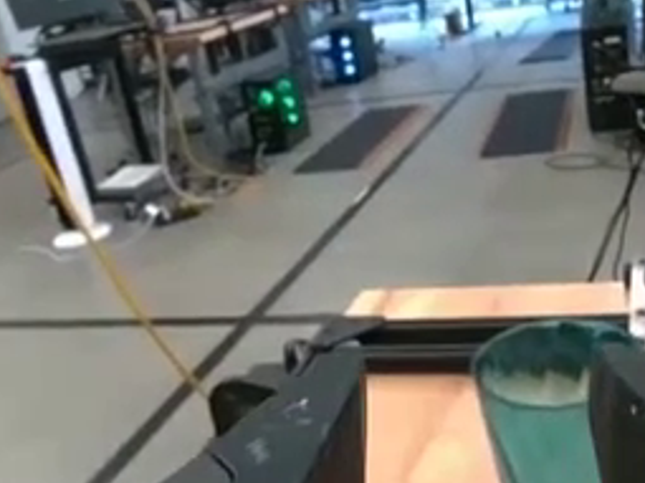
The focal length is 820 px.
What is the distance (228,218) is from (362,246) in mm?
992

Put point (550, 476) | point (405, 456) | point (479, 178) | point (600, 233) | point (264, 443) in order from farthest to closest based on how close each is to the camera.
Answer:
point (479, 178)
point (600, 233)
point (405, 456)
point (550, 476)
point (264, 443)

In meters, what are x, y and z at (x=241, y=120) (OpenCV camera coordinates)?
(-0.513, -0.791, 5.438)

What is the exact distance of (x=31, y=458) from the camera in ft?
8.251

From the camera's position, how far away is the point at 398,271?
10.601 feet

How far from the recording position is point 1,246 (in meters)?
4.598

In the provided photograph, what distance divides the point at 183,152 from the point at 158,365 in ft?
8.056

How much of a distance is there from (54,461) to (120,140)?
3.260m

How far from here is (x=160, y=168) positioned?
4.896 m

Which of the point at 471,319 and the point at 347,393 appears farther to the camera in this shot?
the point at 471,319

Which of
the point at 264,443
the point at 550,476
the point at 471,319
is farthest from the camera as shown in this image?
the point at 471,319

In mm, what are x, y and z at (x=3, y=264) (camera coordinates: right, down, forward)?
(-1598, 117, 4310)

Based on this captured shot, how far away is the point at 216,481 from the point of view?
69 millimetres

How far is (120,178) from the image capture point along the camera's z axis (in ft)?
16.149

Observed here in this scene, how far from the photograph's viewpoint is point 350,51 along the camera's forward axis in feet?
20.710

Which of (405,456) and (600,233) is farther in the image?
(600,233)

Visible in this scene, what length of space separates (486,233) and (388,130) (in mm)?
2071

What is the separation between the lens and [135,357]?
9.902 ft

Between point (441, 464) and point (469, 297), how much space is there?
0.898ft

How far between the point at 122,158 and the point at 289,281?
2.410m

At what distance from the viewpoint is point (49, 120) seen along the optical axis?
4.464 metres

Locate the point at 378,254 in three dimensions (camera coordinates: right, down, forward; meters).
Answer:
(0.241, 0.054, 3.448)

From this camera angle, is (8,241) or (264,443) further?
(8,241)
